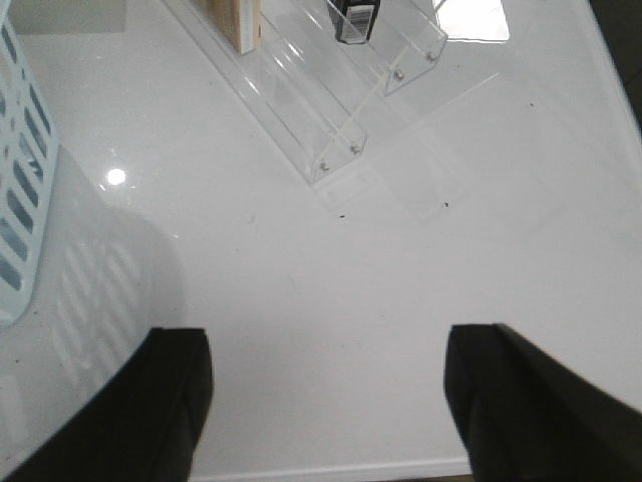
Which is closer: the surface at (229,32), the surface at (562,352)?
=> the surface at (562,352)
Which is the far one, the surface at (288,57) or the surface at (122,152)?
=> the surface at (288,57)
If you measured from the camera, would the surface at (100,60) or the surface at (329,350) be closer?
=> the surface at (329,350)
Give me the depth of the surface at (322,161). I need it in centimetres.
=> 40.9cm
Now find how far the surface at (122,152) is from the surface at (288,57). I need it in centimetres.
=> 16.9cm
